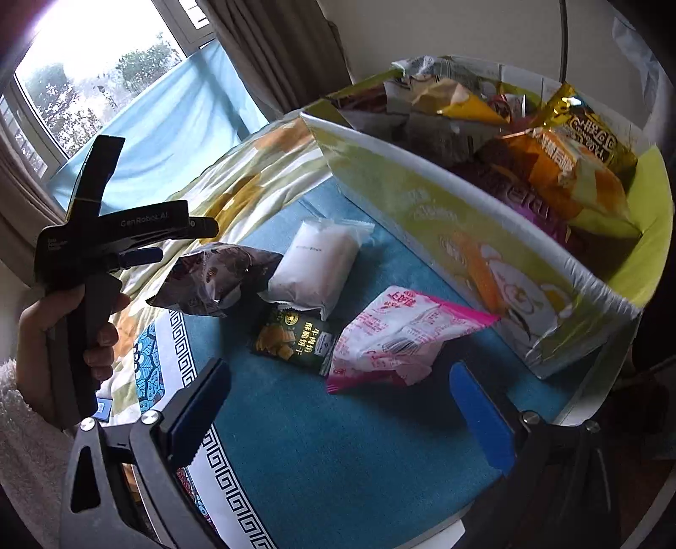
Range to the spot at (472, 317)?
14.1 centimeters
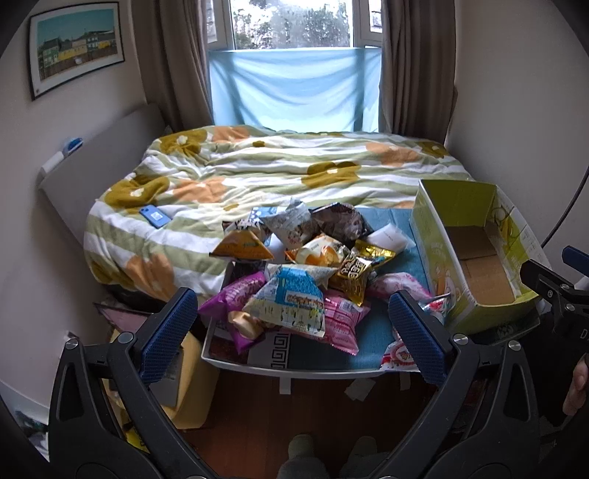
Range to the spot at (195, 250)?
77.0 centimeters
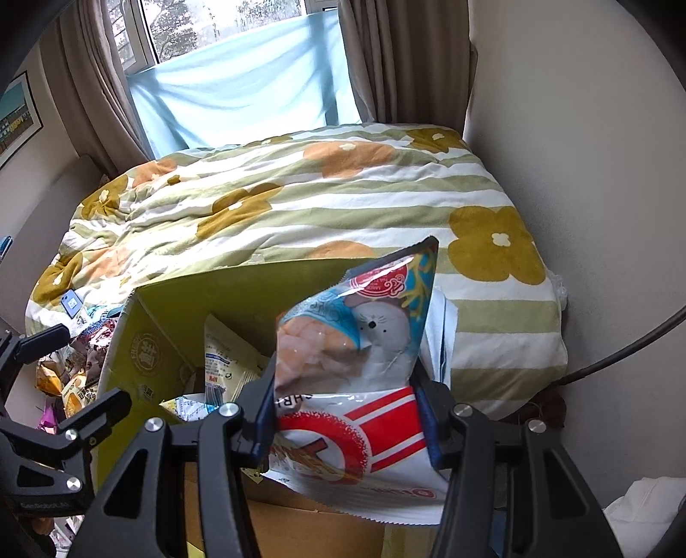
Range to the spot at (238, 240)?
62.2 centimeters
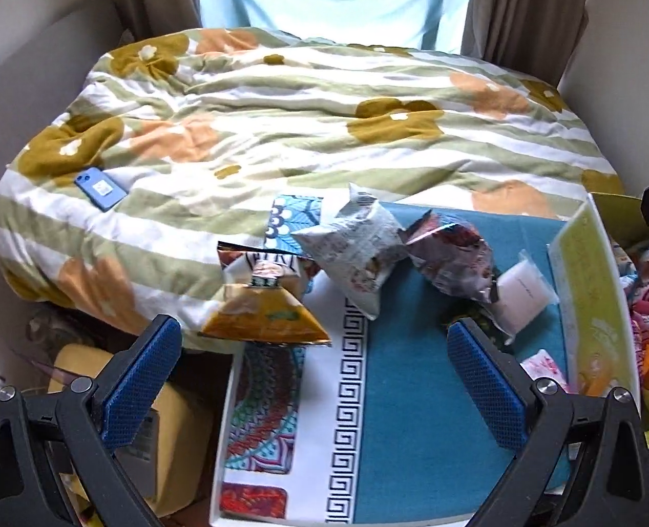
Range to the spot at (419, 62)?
95.2 centimeters
